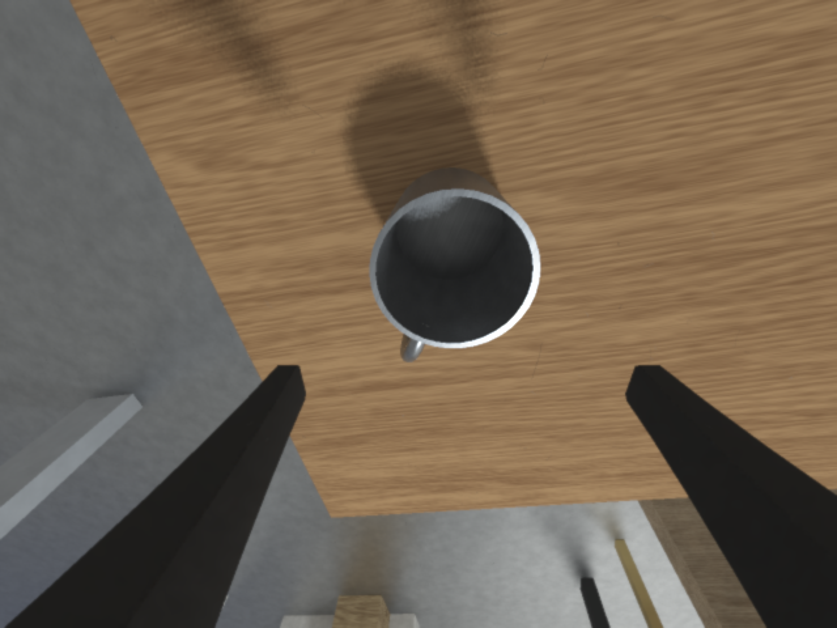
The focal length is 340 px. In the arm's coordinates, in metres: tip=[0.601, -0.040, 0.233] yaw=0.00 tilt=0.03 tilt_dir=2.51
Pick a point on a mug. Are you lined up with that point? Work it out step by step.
Mug: at (453, 263)
Where the gripper would land: (450, 242)
Offset right in the picture ≈ 0.002 m
Offset up in the picture ≈ -0.016 m
Picture right, in the arm's axes = (cos(yaw), sin(yaw)) = (cos(0.00), sin(0.00)) = (1.000, 0.000)
Picture up, in the arm's axes = (-sin(yaw), cos(yaw)) = (0.000, 1.000)
Move = offset right × picture right + offset up × picture up = 0.002 × (1.000, 0.000) + (-0.016) × (0.000, 1.000) = (0.002, -0.016) m
Target = tip + move = (0.601, -0.040) + (0.002, -0.016) = (0.603, -0.056) m
Distance to move = √(0.002² + (-0.016)²) = 0.016 m
Lined up (within 0.02 m)? 0.016 < 0.02, so yes
